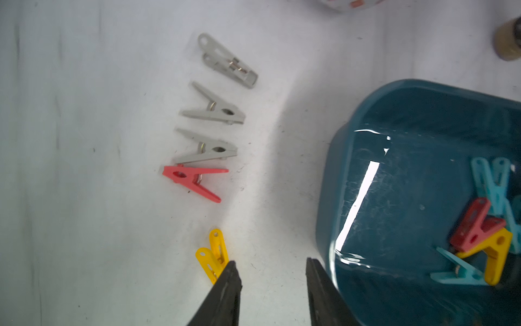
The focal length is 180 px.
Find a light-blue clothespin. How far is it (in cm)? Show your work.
Location: (467, 275)
Edge pixels: (452, 284), (465, 261)
Apparent size = √((465 − 452)² + (284 − 261)²) = 26 px
Actual size ≈ 2.6 cm
Depth = focal length × actual size / apparent size = 180 × 2.6 / 26 = 18.0 cm
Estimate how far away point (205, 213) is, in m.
0.171
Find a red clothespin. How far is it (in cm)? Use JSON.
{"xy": [185, 175], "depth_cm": 16.4}
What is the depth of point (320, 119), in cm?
18.0
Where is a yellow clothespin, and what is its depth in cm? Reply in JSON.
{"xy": [212, 258], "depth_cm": 16.9}
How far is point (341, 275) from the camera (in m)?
0.173
